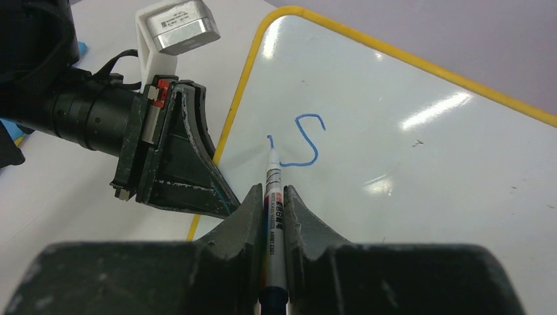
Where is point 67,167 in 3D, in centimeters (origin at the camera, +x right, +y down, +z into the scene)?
(-27.2, 1.2, 36.5)

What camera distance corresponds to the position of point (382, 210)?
228 millimetres

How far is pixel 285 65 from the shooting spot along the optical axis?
0.657 feet

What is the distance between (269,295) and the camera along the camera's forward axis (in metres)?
0.08

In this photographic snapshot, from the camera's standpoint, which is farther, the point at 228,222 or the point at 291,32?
the point at 291,32

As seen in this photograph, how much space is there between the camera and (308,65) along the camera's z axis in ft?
0.65

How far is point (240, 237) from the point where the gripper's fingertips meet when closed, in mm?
69

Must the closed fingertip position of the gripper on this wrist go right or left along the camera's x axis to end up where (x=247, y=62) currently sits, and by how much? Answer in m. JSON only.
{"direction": "left", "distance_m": 0.019}

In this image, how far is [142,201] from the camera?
0.22 meters

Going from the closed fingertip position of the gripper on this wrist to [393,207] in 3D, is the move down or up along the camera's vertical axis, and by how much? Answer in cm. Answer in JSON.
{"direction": "down", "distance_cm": 2.2}

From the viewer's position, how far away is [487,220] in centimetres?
21.5

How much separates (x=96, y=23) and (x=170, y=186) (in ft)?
1.46

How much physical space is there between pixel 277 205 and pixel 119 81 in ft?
0.58

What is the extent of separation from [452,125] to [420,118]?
22 mm

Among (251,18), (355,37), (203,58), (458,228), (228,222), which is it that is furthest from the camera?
(251,18)

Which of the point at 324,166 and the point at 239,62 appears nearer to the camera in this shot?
the point at 324,166

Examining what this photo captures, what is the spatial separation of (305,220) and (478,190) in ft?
0.59

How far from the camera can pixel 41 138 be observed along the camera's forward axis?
0.38 metres

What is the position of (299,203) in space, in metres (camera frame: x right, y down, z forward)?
(0.009, 0.018, 0.114)

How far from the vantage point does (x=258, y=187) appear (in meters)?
0.14

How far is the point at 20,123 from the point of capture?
0.21 meters

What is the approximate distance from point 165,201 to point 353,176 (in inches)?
5.89

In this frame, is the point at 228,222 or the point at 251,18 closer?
the point at 228,222

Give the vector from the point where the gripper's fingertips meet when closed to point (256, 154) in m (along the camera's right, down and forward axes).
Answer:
(-0.015, -0.020, 0.079)

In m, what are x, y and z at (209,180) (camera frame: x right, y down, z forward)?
(-0.054, 0.018, 0.228)

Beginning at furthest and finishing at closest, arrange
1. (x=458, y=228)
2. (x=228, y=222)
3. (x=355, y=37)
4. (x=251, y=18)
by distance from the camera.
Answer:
(x=251, y=18) → (x=458, y=228) → (x=355, y=37) → (x=228, y=222)

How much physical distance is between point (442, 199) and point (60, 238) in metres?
0.40
